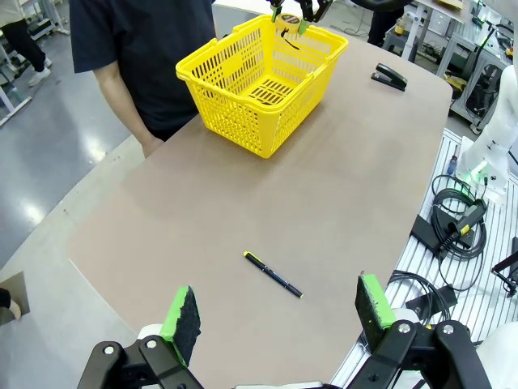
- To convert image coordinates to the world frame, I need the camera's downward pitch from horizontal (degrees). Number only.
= 58
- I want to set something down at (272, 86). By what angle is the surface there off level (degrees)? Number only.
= 2
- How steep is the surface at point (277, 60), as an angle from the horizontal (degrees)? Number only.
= 80
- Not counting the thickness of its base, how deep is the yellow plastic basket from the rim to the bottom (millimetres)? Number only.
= 185
